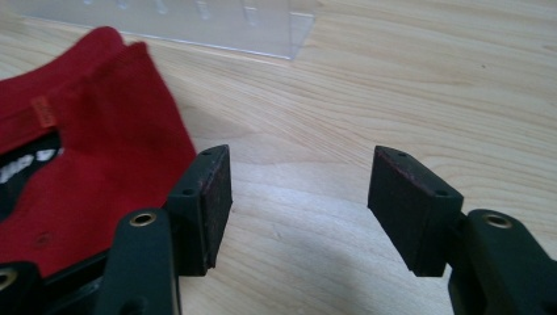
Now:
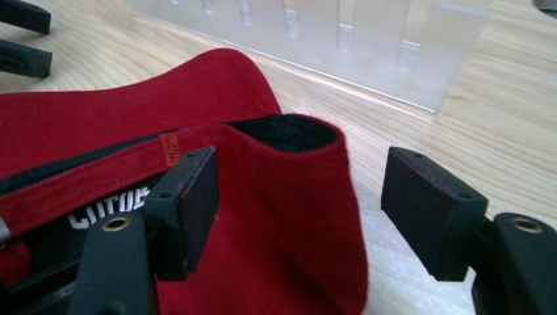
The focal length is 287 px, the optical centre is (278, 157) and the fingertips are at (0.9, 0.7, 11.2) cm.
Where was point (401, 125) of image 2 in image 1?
[264, 73]
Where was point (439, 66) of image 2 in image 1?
[276, 16]
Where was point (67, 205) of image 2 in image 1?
out of view
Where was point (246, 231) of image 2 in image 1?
[124, 170]
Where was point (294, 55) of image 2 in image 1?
[170, 31]
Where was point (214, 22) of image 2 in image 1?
[95, 13]
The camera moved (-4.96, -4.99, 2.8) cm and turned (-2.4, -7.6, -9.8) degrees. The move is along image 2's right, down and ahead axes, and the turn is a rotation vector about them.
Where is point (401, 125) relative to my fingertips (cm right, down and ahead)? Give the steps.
Match in image 1: (264, 73)
Lens distortion: small
With the camera's turn undone = (264, 73) rotated by (2.4, 7.6, 9.8) degrees = (318, 61)
Shift in x = 318 - 401 = -83 px
Pixels from centre = 318 - 278 = 40 px
Depth = (focal length * move right - pixels from centre * move ahead) / shift = (287 * (-4.96) - 40 * 2.8) / (-83) = (-1423.52 - 112) / (-83) = -1535.52 / (-83) = 18.5 cm
Right of the camera = (x - centre x) * depth / focal length = (401 - 278) * 18.5 / 287 = 7.9 cm
Down from the camera = (y - centre y) * depth / focal length = (125 - 157) * 18.5 / 287 = -2.1 cm
Offset = (right, down, depth) - fingertips = (7.9, -2.1, 18.5) - (0.9, 0.7, 11.2) = (7.0, -2.8, 7.3) cm
Is that point where the fingertips would close? no
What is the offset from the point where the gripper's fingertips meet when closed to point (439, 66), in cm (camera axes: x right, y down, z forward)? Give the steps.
Match in image 1: (276, 16)
Lens distortion: small
With the camera's turn undone = (276, 16) rotated by (2.4, 7.6, 9.8) degrees = (341, 4)
Shift in x = 341 - 439 = -98 px
Pixels from centre = 341 - 278 = 63 px
Depth = (focal length * move right - pixels from centre * move ahead) / shift = (287 * (-4.96) - 63 * 2.8) / (-98) = (-1423.52 - 176.4) / (-98) = -1599.92 / (-98) = 16.3 cm
Right of the camera: about 9.3 cm
Down from the camera: about -5.2 cm
Offset = (right, down, depth) - fingertips = (9.3, -5.2, 16.3) - (0.9, 0.7, 11.2) = (8.4, -5.9, 5.1) cm
Is that point where the fingertips would close? no
